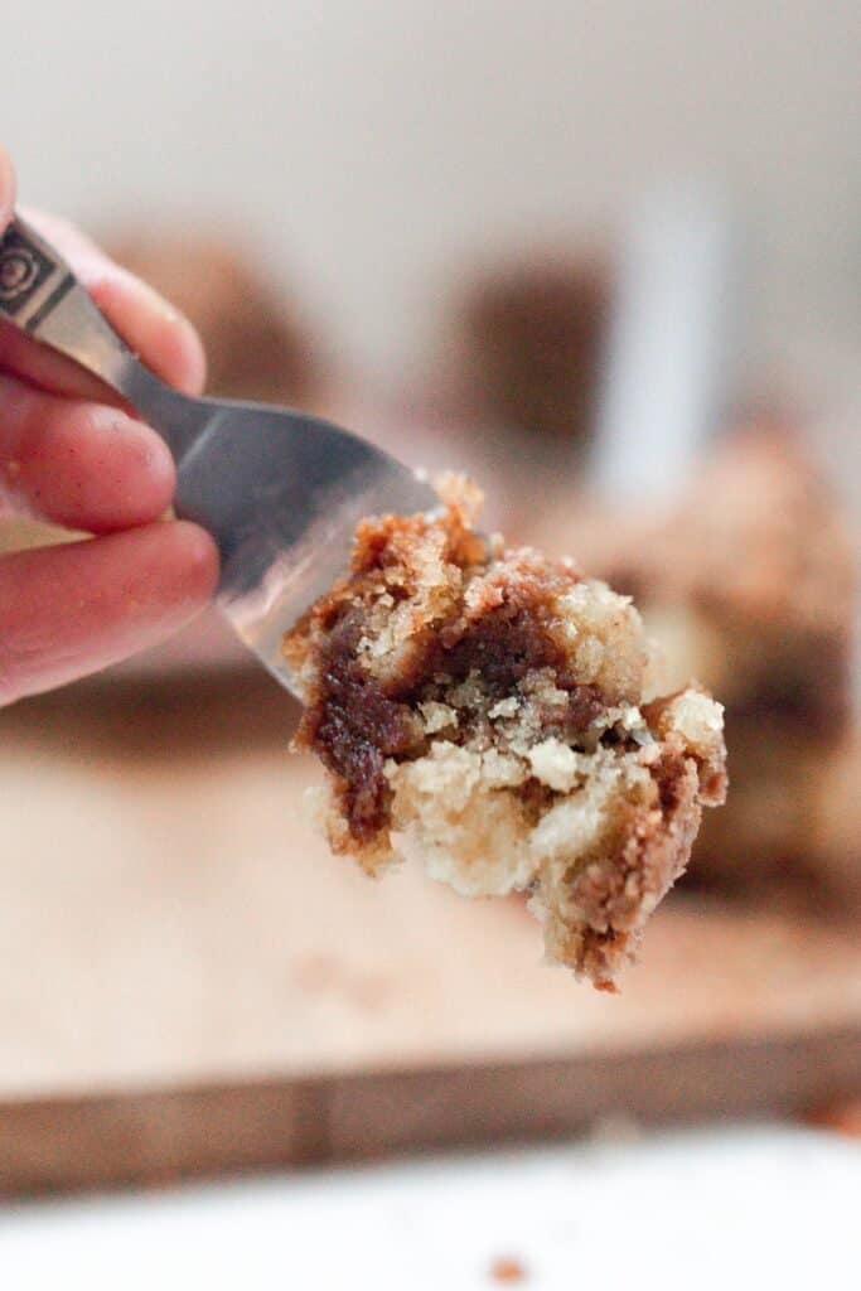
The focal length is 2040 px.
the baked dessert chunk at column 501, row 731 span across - 3.7cm.
